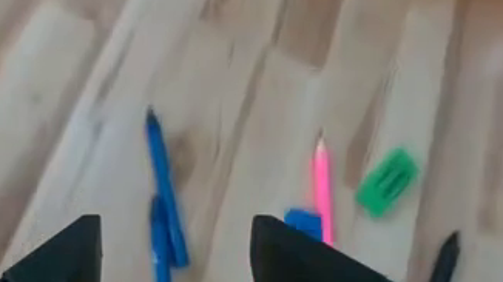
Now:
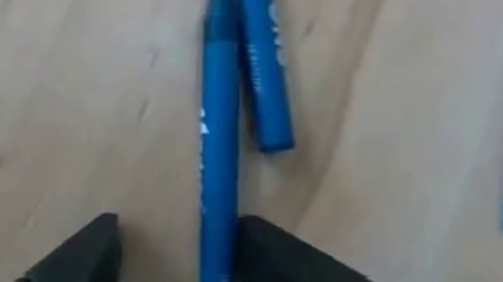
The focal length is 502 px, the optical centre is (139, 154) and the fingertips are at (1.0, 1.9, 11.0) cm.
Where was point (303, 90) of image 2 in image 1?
[192, 241]
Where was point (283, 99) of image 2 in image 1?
[184, 246]
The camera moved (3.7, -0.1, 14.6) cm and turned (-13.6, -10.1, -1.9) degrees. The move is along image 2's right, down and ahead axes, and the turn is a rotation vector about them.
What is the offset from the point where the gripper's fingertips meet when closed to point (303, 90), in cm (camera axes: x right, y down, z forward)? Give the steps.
Same point in image 1: (192, 241)
Lens distortion: small
With the camera's turn undone = (192, 241) rotated by (13.6, 10.1, 1.9) degrees = (282, 125)
Disparity in y = 125 - 90 = 35 px
Pixels from centre = 125 - 154 = -29 px
Depth = (focal length * move down - pixels from centre * move ahead) / disparity = (502 * (-0.1) - (-29) * 14.6) / 35 = (-50.2 - (-423.4)) / 35 = 373.2 / 35 = 10.7 cm
Right of the camera = (x - centre x) * depth / focal length = (303 - 139) * 10.7 / 502 = 3.5 cm
Down from the camera = (y - centre y) * depth / focal length = (90 - 154) * 10.7 / 502 = -1.4 cm
Offset = (right, down, depth) - fingertips = (3.5, -1.4, 10.7) - (1.0, 1.9, 11.0) = (2.5, -3.3, -0.3) cm
Between the fingers? no
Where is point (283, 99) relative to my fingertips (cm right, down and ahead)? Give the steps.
Same point in image 1: (184, 246)
Lens distortion: small
With the camera's turn undone = (184, 246) rotated by (13.6, 10.1, 1.9) degrees = (273, 129)
Disparity in y = 129 - 99 = 30 px
Pixels from centre = 129 - 154 = -25 px
Depth = (focal length * move down - pixels from centre * move ahead) / disparity = (502 * (-0.1) - (-25) * 14.6) / 30 = (-50.2 - (-365)) / 30 = 314.8 / 30 = 10.5 cm
Right of the camera = (x - centre x) * depth / focal length = (283 - 139) * 10.5 / 502 = 3.0 cm
Down from the camera = (y - centre y) * depth / focal length = (99 - 154) * 10.5 / 502 = -1.2 cm
Offset = (right, down, depth) - fingertips = (3.0, -1.2, 10.5) - (1.0, 1.9, 11.0) = (2.0, -3.1, -0.5) cm
Between the fingers? no
